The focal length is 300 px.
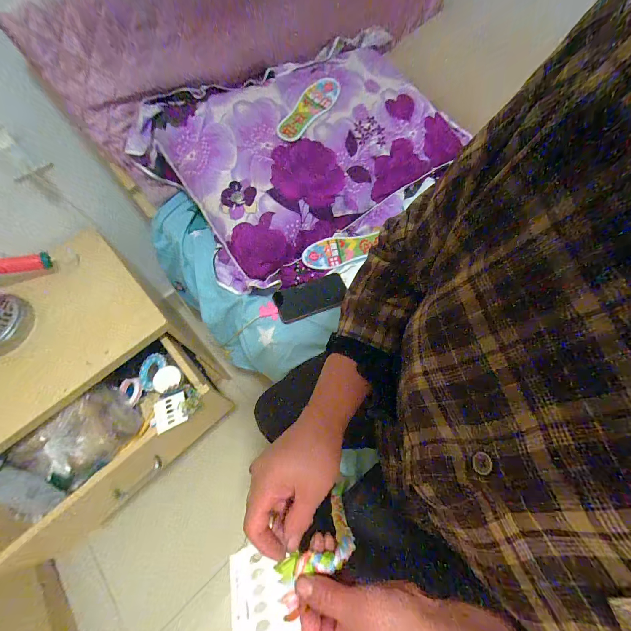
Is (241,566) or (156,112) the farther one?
(156,112)

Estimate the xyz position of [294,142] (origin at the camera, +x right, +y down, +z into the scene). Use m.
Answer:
(-0.046, -0.374, 0.639)

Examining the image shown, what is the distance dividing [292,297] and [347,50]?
26.84 inches

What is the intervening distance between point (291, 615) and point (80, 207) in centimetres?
83.6

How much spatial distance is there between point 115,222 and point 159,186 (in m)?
0.143

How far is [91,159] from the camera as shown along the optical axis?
623 mm

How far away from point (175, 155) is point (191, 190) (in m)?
0.075

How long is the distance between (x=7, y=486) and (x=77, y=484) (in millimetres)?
106

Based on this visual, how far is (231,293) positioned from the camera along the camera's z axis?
0.642m

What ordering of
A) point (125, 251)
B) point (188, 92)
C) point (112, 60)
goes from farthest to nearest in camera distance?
point (125, 251) > point (188, 92) > point (112, 60)

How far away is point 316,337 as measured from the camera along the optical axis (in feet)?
1.956

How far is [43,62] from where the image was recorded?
1.621ft

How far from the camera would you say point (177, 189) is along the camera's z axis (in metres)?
0.714

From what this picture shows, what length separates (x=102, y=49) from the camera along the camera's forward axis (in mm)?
527

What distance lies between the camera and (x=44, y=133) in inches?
22.36

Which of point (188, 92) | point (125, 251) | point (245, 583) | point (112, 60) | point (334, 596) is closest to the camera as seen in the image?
point (334, 596)

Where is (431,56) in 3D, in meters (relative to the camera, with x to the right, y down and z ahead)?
(0.283, -0.634, 0.723)

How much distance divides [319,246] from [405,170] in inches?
12.18

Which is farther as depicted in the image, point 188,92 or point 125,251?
point 125,251

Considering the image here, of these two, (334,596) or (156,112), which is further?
(156,112)

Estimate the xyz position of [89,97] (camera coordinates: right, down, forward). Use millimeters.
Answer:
(-433, -417, 565)

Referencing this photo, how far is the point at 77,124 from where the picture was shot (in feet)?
1.874

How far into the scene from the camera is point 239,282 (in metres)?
0.638
